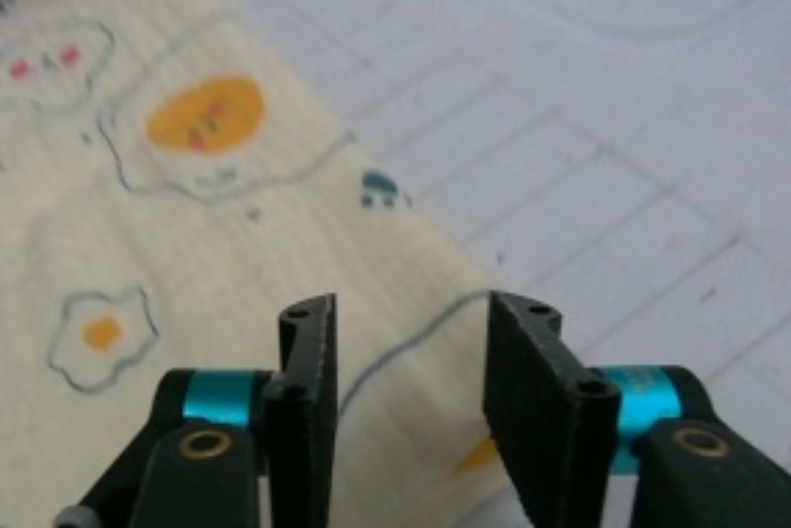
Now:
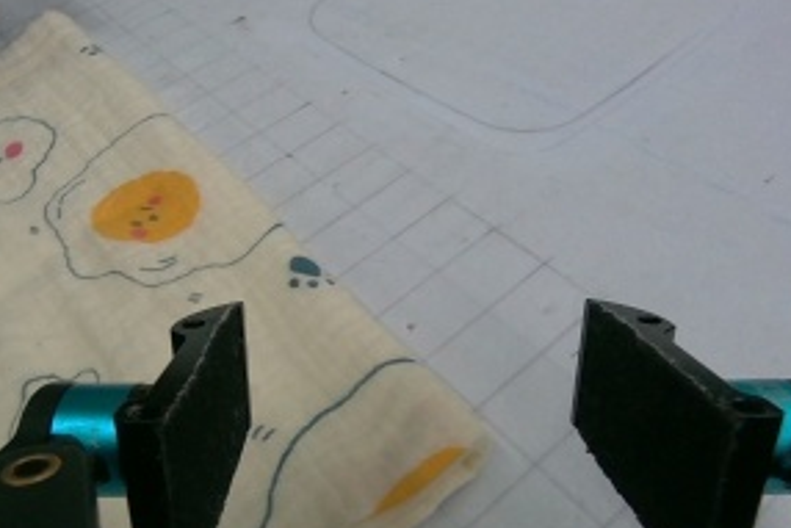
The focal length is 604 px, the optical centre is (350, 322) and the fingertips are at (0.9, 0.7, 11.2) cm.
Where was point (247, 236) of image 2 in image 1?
[314, 148]
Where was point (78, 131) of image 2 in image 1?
[137, 35]
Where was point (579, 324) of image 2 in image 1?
[706, 263]
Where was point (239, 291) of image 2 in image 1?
[304, 210]
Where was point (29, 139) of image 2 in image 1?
[85, 44]
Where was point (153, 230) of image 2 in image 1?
[212, 141]
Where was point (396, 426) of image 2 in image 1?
[480, 371]
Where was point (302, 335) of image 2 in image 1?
[374, 261]
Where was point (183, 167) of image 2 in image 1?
[248, 72]
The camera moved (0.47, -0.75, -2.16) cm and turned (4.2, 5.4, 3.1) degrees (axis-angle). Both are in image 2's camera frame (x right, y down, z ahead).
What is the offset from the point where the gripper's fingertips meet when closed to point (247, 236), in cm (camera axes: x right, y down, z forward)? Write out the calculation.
In image 1: (314, 148)
Lens distortion: small
Corrected for the turn = (314, 148) rotated by (-4.2, -5.4, -3.1) degrees = (249, 197)
Parallax in y = 197 - 236 = -39 px
Pixels from centre = 197 - 322 = -125 px
Depth = (focal length × move down - pixels from centre × move ahead) / parallax = (604 × (-0.75) - (-125) × (-2.16)) / (-39) = (-453 - 270) / (-39) = -723 / (-39) = 18.5 cm
Right of the camera = (x - centre x) × depth / focal length = (247 - 350) × 18.5 / 604 = -3.2 cm
Down from the camera = (y - centre y) × depth / focal length = (236 - 322) × 18.5 / 604 = -2.6 cm
From the fingertips = (right, down, depth) - fingertips = (-3.2, -2.6, 18.5) - (0.9, 0.7, 11.2) = (-4.1, -3.3, 7.3) cm
Would closing now pinch that exact spot? no
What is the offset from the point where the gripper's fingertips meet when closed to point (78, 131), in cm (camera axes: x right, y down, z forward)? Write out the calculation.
In image 1: (137, 35)
Lens distortion: small
Corrected for the turn = (137, 35) rotated by (-4.2, -5.4, -3.1) degrees = (64, 91)
Parallax in y = 91 - 131 = -40 px
Pixels from centre = 91 - 322 = -231 px
Depth = (focal length × move down - pixels from centre × move ahead) / parallax = (604 × (-0.75) - (-231) × (-2.16)) / (-40) = (-453 - 498.96) / (-40) = -951.96 / (-40) = 23.8 cm
Right of the camera = (x - centre x) × depth / focal length = (78 - 350) × 23.8 / 604 = -10.7 cm
Down from the camera = (y - centre y) × depth / focal length = (131 - 322) × 23.8 / 604 = -7.5 cm
From the fingertips = (right, down, depth) - fingertips = (-10.7, -7.5, 23.8) - (0.9, 0.7, 11.2) = (-11.6, -8.2, 12.6) cm
Would closing now pinch that exact spot? no
